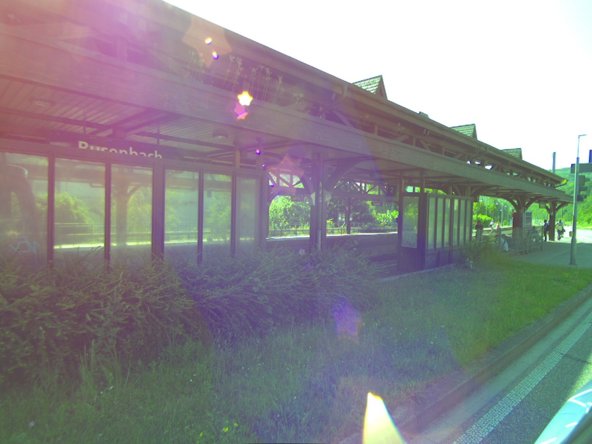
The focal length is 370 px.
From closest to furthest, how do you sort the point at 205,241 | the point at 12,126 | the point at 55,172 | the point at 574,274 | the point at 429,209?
the point at 55,172 → the point at 205,241 → the point at 12,126 → the point at 574,274 → the point at 429,209

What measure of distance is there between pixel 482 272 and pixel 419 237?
192 cm

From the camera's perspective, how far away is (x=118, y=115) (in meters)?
5.05

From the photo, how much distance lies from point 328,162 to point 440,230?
4.52 metres

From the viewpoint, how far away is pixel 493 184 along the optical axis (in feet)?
51.5

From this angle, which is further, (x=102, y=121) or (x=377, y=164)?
(x=377, y=164)

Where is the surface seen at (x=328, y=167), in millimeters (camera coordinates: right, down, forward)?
(935, -1544, 10690)

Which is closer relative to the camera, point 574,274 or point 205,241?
point 205,241

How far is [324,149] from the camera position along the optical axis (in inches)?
296

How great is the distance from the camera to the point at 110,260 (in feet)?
12.2

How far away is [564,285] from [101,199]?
28.2ft

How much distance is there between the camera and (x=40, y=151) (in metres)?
3.86

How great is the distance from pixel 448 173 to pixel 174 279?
9416 mm

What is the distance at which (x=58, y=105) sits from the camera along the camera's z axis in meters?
4.54

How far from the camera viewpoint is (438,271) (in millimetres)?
9718

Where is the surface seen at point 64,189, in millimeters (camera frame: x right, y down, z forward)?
(-2622, -353, 4081)

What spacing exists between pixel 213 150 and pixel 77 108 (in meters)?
3.47

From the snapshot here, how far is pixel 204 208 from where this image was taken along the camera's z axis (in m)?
5.33

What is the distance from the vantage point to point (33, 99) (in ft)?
13.5

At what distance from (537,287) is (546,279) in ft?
4.17

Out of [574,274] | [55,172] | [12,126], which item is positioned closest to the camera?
[55,172]

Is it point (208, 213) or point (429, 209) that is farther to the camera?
point (429, 209)

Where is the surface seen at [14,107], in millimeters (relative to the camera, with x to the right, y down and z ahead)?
(-3623, -1422, 4617)
